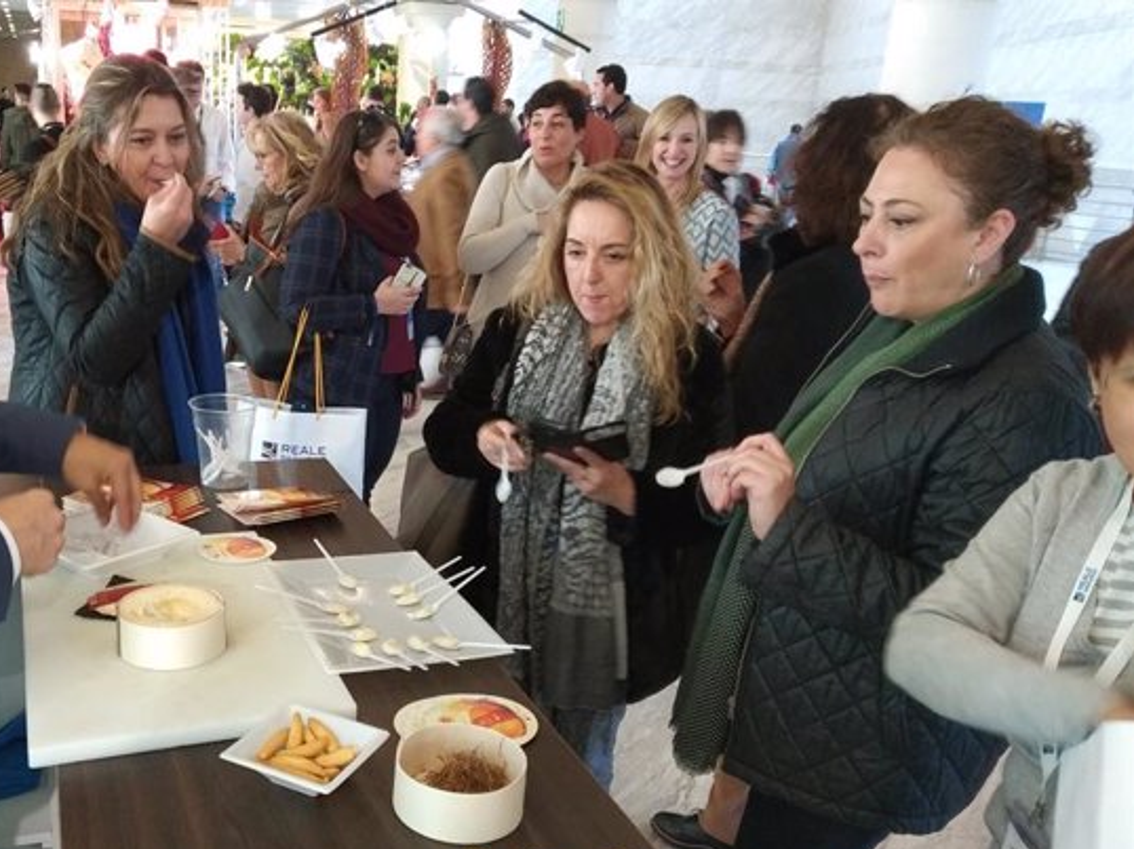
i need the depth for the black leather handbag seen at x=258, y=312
Roughly 10.7 feet

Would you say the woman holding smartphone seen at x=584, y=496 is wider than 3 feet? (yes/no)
No

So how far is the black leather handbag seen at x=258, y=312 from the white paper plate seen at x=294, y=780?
Roughly 6.9 feet

